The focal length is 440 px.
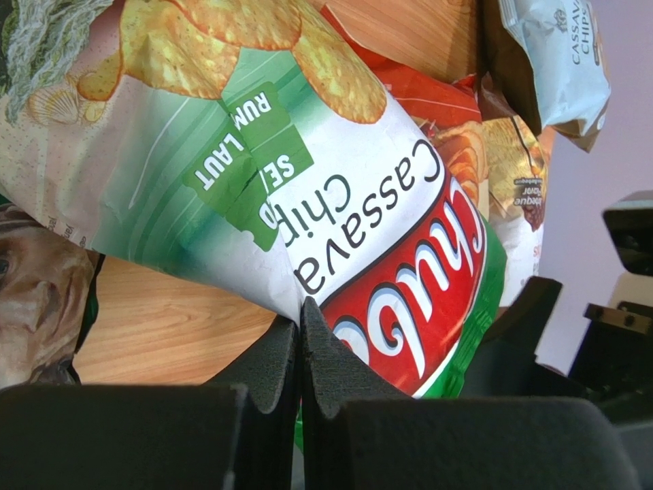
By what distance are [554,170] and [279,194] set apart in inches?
29.68

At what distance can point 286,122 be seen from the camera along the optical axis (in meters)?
0.133

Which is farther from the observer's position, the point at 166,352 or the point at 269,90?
the point at 166,352

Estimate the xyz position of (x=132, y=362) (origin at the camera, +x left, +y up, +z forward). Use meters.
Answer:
(0.110, -0.066, 0.242)

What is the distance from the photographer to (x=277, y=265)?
0.126 m

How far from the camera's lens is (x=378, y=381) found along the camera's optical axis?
0.262 feet

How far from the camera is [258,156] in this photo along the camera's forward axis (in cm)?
12.7

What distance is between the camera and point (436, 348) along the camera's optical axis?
17.2 cm

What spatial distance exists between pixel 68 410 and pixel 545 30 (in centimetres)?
49.6

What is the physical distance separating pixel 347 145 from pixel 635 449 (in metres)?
0.152

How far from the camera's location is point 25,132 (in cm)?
12.1

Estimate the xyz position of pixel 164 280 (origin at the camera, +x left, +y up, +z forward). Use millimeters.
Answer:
(93, -21, 248)

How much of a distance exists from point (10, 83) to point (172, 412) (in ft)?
0.433

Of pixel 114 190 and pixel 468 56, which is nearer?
pixel 114 190

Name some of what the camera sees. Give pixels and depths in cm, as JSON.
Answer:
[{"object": "bag", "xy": [352, 245], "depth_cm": 14.8}]

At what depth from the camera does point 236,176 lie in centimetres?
12.3

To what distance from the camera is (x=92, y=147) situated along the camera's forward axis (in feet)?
0.392

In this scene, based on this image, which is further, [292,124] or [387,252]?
[387,252]
